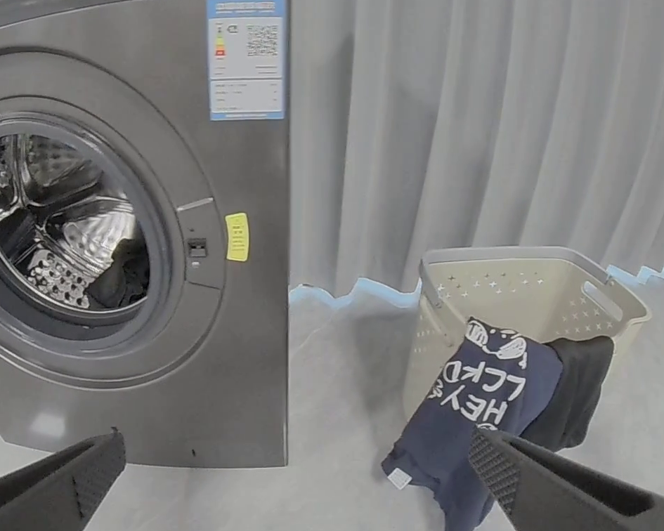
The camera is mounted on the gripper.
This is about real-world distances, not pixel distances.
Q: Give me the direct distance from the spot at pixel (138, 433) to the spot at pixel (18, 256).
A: 16.2 inches
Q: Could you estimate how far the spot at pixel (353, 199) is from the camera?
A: 37.9 inches
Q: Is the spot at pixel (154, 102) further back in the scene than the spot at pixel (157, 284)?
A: no
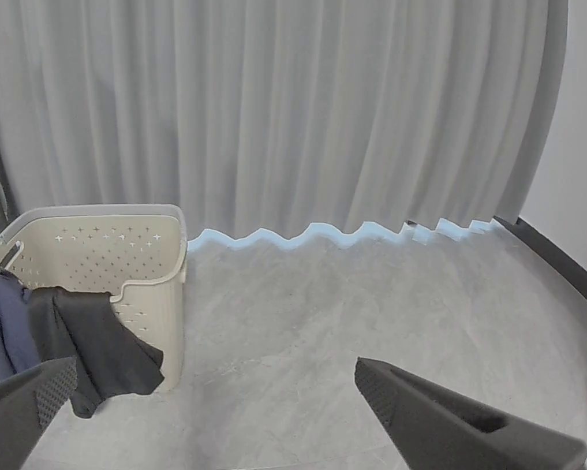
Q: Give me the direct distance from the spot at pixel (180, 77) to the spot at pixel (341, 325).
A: 32.6 inches
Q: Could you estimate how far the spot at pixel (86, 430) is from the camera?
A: 18.1 inches
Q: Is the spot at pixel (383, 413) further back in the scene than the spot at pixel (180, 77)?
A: no
